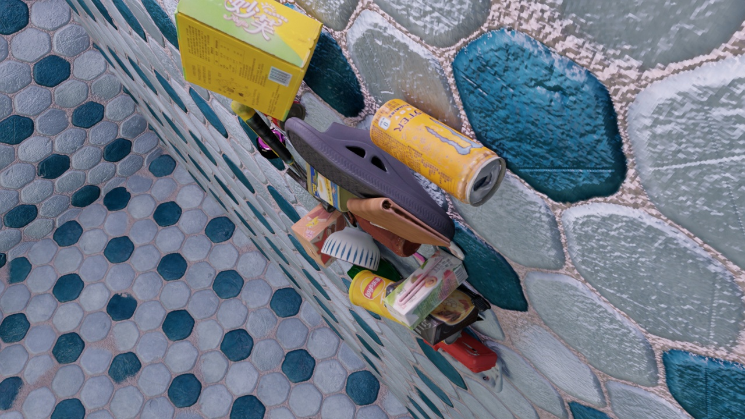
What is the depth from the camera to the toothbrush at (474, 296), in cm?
86.3
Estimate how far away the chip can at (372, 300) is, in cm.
96.6
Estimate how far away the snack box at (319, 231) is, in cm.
115.9
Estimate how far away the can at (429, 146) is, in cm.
55.7
